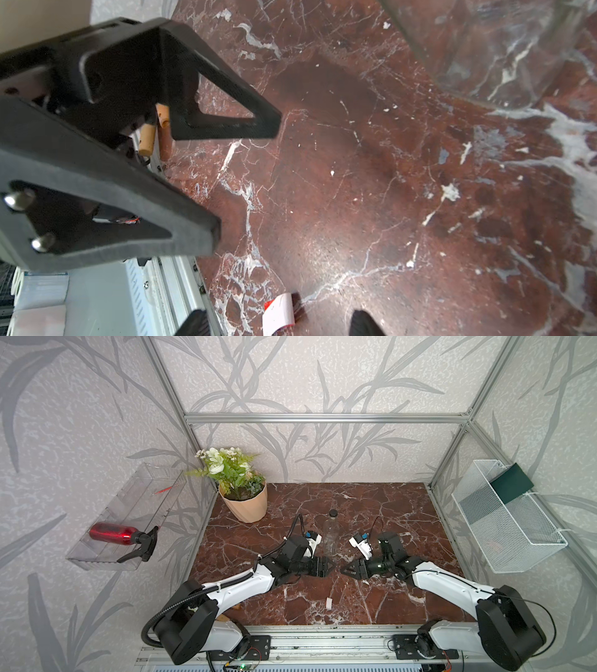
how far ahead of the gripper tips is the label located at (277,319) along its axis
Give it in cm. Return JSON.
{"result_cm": 8.6}
